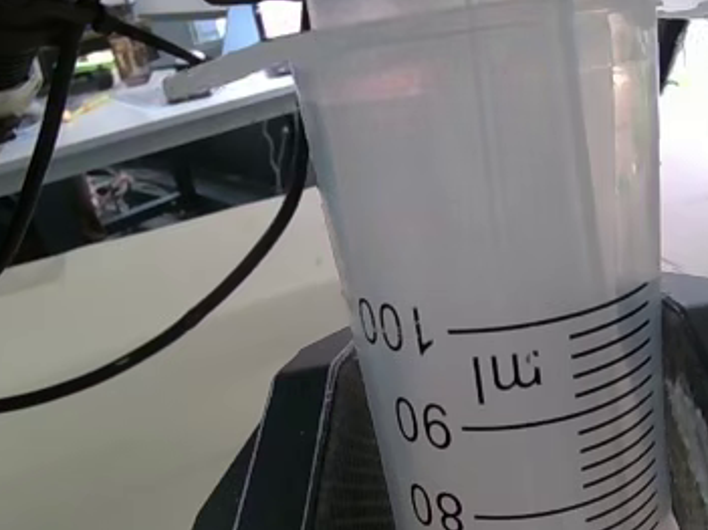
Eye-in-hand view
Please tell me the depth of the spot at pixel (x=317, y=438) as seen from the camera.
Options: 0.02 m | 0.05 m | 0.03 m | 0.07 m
0.07 m
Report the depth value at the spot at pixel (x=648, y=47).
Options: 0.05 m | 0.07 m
0.07 m
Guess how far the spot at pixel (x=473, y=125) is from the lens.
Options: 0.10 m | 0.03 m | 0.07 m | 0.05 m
0.07 m
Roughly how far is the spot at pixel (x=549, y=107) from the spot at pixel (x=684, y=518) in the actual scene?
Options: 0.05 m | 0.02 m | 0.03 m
0.05 m
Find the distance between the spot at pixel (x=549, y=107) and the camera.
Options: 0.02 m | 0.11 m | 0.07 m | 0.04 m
0.07 m
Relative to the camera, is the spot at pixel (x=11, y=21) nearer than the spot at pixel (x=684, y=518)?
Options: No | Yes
No
